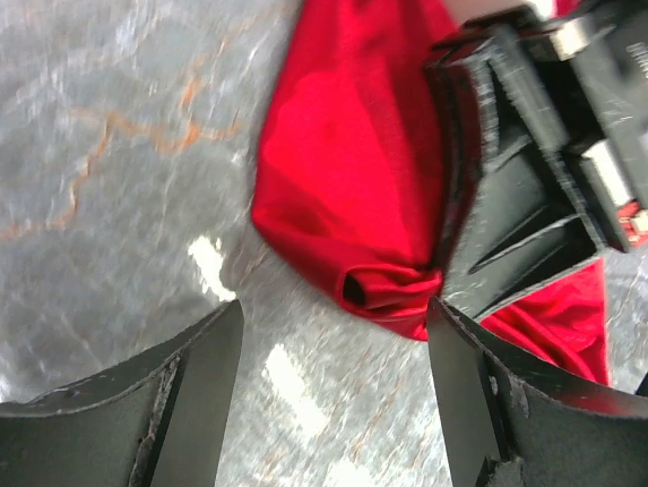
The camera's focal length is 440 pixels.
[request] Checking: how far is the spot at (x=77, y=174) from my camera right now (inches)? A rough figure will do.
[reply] Depth: 6 in.
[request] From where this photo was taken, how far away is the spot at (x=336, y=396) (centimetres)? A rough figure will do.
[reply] I'd estimate 19 cm.
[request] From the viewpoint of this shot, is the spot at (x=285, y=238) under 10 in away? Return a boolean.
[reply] true
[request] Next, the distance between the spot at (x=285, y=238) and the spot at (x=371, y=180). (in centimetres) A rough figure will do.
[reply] About 5 cm, straight-line.
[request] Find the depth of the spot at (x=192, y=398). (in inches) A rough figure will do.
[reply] About 4 in from the camera.
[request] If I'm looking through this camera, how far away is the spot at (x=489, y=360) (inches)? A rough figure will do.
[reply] Its depth is about 4 in.
